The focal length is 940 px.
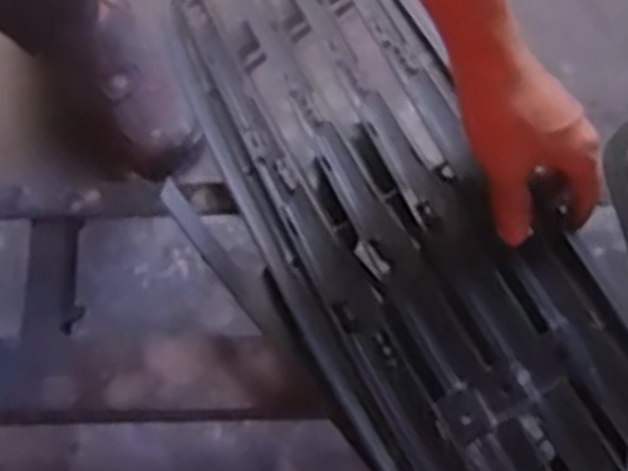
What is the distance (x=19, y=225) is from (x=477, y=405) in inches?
13.84

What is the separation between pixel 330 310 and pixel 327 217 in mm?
61

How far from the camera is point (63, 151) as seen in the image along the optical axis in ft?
3.562

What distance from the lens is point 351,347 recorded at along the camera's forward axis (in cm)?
56.4

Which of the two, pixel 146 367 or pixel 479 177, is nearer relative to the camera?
pixel 479 177

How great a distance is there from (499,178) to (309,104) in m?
0.145

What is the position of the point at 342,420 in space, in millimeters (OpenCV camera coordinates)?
(17, 104, 551)

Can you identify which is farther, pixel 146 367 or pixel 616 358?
pixel 146 367

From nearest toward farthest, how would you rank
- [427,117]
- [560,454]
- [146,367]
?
[560,454] → [427,117] → [146,367]

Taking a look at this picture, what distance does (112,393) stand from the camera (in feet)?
2.236

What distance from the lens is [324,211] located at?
598 mm

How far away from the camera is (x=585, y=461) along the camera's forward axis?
554mm

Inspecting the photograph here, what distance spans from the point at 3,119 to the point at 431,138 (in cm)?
65.5

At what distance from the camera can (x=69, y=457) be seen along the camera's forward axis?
101.1cm

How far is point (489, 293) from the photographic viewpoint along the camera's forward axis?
0.582 metres

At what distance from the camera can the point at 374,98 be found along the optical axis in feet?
2.060

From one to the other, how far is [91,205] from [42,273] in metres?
0.058

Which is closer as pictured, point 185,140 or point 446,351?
point 446,351

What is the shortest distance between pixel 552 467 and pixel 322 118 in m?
0.259

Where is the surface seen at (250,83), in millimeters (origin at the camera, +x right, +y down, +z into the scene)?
(-42, -102, 637)

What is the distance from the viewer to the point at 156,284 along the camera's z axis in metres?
1.035

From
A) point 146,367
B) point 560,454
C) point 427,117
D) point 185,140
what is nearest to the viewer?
point 560,454

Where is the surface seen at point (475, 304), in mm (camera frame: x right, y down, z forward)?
(99, 42, 578)
